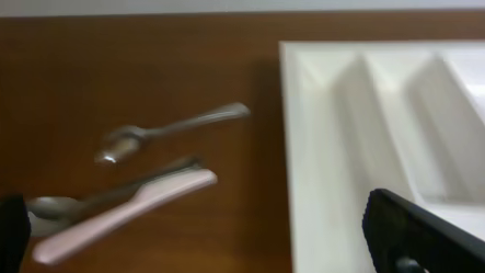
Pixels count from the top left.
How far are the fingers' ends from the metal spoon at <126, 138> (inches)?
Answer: 12.6
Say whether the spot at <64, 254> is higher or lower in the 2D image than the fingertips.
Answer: lower
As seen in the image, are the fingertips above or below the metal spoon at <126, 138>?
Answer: below
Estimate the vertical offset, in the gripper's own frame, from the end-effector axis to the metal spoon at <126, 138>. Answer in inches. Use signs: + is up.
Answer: -6.3
